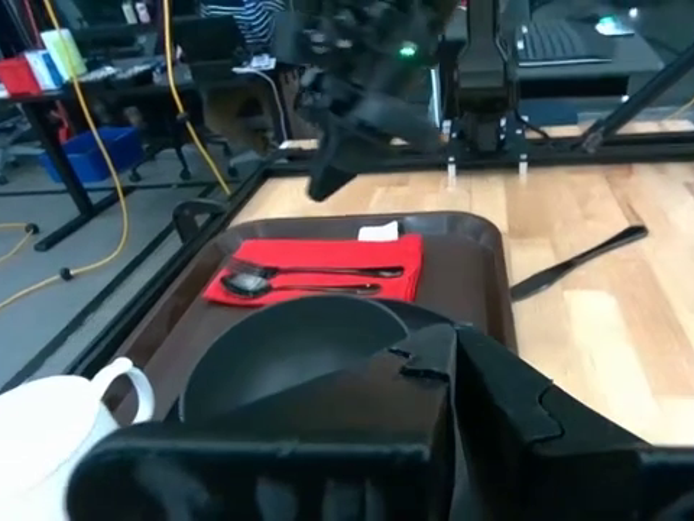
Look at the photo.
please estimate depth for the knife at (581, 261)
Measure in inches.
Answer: 18.5 in
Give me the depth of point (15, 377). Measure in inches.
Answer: 70.2 in
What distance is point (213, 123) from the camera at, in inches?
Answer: 102.1 in
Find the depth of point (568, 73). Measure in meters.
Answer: 0.865 m
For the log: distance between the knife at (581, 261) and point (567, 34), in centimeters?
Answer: 82.6 cm
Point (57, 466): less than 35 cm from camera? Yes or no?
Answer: yes
